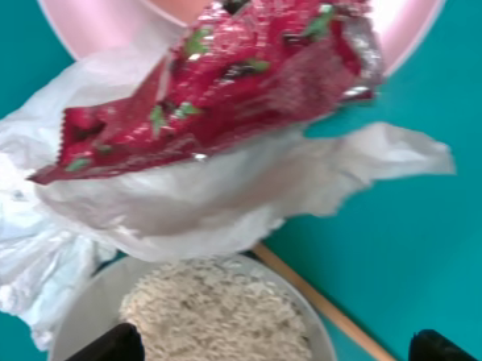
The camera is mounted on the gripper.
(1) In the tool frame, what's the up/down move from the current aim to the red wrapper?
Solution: up 5.2cm
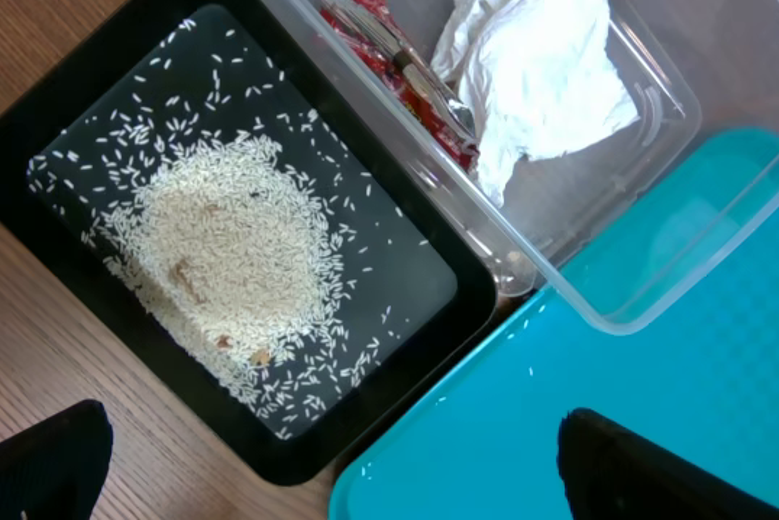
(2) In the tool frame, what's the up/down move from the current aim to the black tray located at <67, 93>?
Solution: up 4.0cm
